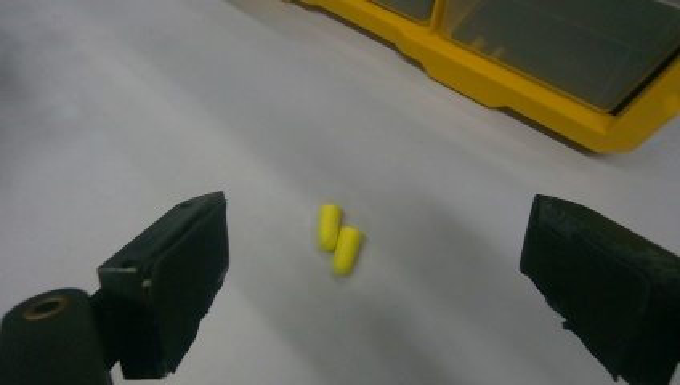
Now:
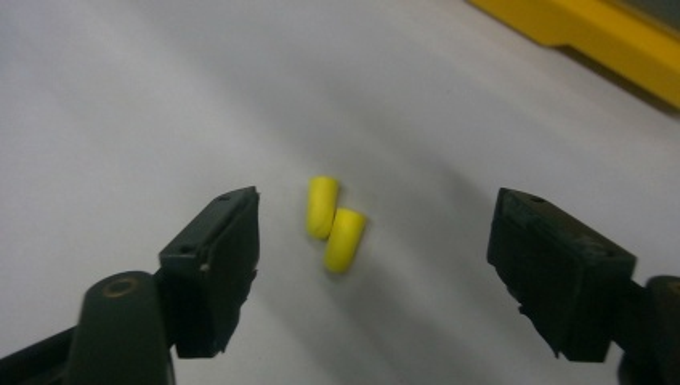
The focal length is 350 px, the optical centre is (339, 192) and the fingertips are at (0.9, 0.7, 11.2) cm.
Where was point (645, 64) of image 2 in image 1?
[560, 120]
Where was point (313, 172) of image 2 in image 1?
[321, 203]
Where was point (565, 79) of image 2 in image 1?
[508, 131]
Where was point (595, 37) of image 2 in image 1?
[523, 101]
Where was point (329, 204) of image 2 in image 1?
[334, 225]
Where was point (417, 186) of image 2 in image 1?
[403, 211]
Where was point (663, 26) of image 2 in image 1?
[567, 94]
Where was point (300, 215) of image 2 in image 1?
[313, 234]
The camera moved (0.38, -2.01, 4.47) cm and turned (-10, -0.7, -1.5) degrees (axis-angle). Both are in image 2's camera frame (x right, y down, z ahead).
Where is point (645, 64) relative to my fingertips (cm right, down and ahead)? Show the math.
In image 1: (560, 120)
Lens distortion: small
Corrected for the turn = (560, 120) rotated by (10, 0.7, 1.5) degrees = (581, 59)
Parallax in x = 581 - 645 = -64 px
Pixels from centre = 581 - 339 = 242 px
Depth = (focal length * move right - pixels from centre * move ahead) / parallax = (350 * 0.38 - 242 * 4.47) / (-64) = (133 - 1081.74) / (-64) = -948.74 / (-64) = 14.8 cm
Right of the camera ~ 13.1 cm
Down from the camera ~ -5.4 cm
From the fingertips = (right, down, depth) - fingertips = (13.1, -5.4, 14.8) - (0.9, 0.7, 11.2) = (12.2, -6.1, 3.6) cm
If I closed now, would that point be between the fingertips? no
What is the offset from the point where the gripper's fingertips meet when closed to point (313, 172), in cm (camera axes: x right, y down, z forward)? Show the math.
In image 1: (321, 203)
Lens distortion: small
Corrected for the turn = (321, 203) rotated by (10, 0.7, 1.5) degrees = (326, 141)
Parallax in y = 141 - 172 = -31 px
Pixels from centre = 141 - 192 = -51 px
Depth = (focal length * move down - pixels from centre * move ahead) / parallax = (350 * (-2.01) - (-51) * 4.47) / (-31) = (-703.5 - (-227.97)) / (-31) = -475.53 / (-31) = 15.3 cm
Right of the camera = (x - centre x) * depth / focal length = (313 - 339) * 15.3 / 350 = -1.1 cm
Down from the camera = (y - centre y) * depth / focal length = (172 - 192) * 15.3 / 350 = -0.9 cm
From the fingertips = (right, down, depth) - fingertips = (-1.1, -0.9, 15.3) - (0.9, 0.7, 11.2) = (-2.0, -1.6, 4.1) cm
If I closed now, would that point be between the fingertips? no
